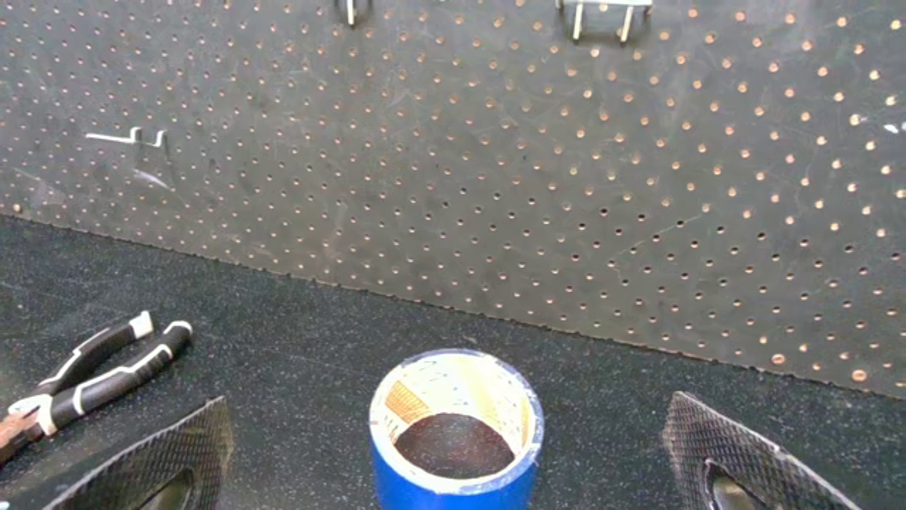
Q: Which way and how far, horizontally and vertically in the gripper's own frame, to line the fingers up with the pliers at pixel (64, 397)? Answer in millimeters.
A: Left by 234mm / down by 129mm
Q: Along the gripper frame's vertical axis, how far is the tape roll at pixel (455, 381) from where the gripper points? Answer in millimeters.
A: Down by 127mm
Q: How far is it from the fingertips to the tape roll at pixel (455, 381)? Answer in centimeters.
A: 19.1cm
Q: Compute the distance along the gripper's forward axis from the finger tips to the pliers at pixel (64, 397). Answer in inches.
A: 5.0in
